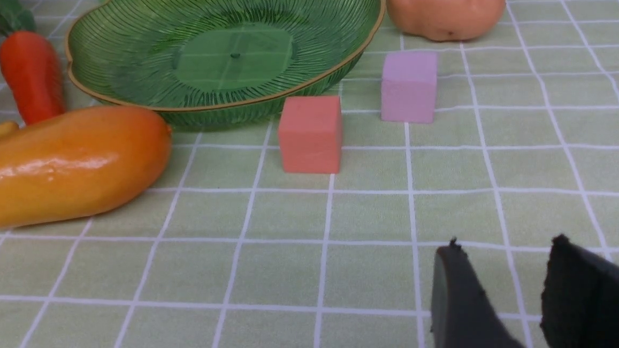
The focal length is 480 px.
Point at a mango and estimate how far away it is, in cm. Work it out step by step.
Location: (65, 166)
Opposite edges: (57, 117), (73, 218)
Size in pixels = √((73 − 57)² + (218 − 117)²) = 102 px
Actual size ≈ 5.8 cm
Distance from the camera = focal length × actual size / size in pixels = 480 × 5.8 / 102 = 27.3 cm
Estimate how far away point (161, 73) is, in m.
0.404
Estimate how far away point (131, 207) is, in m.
0.300
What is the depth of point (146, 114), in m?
0.285
